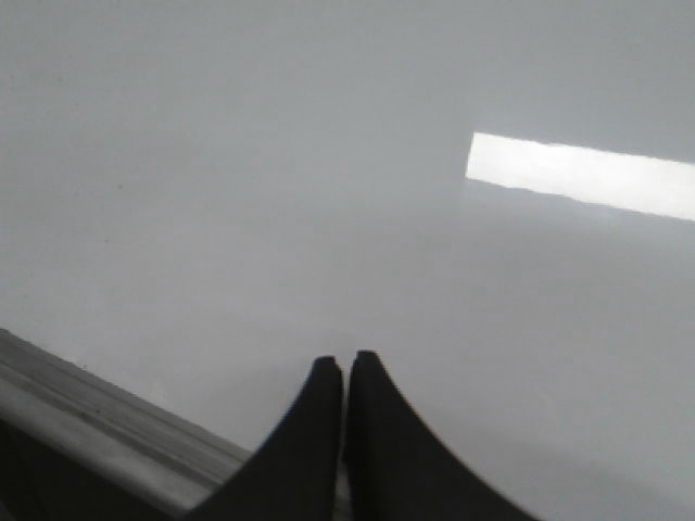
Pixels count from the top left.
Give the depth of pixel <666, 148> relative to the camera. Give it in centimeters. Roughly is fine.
14 cm.
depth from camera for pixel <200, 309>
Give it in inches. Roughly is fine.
6 in.
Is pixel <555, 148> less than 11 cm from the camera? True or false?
False.
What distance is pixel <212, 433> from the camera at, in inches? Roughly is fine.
6 in.
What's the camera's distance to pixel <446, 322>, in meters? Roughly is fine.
0.14 m.
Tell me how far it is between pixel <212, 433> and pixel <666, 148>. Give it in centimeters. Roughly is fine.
14 cm.
